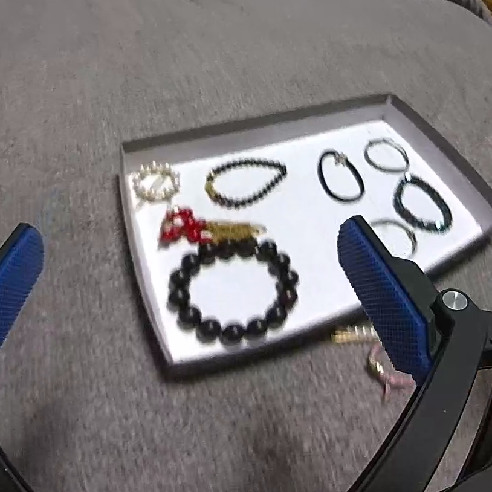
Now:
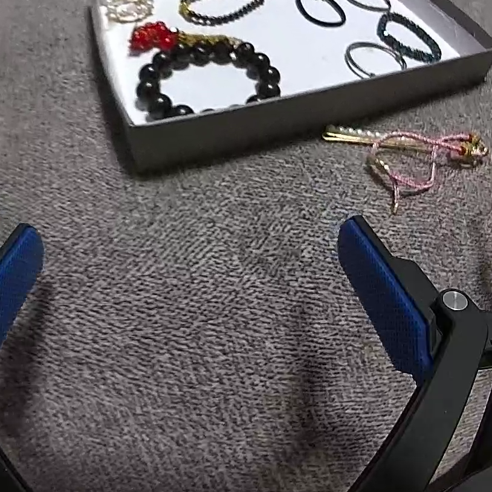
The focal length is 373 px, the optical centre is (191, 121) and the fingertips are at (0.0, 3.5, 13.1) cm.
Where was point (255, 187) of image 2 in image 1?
[270, 393]
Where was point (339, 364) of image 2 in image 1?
out of view
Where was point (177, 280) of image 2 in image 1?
[205, 470]
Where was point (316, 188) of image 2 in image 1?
[320, 390]
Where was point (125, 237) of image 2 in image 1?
[164, 437]
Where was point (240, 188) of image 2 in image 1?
[257, 394]
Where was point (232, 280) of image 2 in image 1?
[247, 465]
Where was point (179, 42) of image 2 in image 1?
[207, 242]
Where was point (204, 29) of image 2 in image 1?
[230, 213]
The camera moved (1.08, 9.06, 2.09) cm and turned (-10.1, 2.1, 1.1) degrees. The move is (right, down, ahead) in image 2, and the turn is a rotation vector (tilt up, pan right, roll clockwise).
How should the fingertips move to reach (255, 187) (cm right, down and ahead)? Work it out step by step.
Match in image 1: (270, 393)
Lens distortion: too large to triangulate
Depth by eye ≈ 17.3 cm
Right of the camera = (x − centre x) × depth ÷ focal length = (255 − 191) × 17.3 ÷ 373 = 3.0 cm
Down from the camera = (y − centre y) × depth ÷ focal length = (187 − 121) × 17.3 ÷ 373 = 3.1 cm
From the fingertips = (right, down, depth) − fingertips = (3.0, 3.1, 17.3) − (0.0, 3.5, 13.1) = (3.0, -0.4, 4.2) cm
If I closed now, would that point be between the fingertips? no
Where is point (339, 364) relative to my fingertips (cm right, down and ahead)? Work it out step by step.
Match in image 1: out of view, so can't triangulate
Depth by eye ≈ 12.1 cm
Right of the camera ≈ 6.1 cm
Down from the camera ≈ 10.0 cm
From the fingertips = (right, down, depth) − fingertips = (6.1, 10.0, 12.1) − (0.0, 3.5, 13.1) = (6.1, 6.5, -1.0) cm
If I closed now, would that point be between the fingertips? no
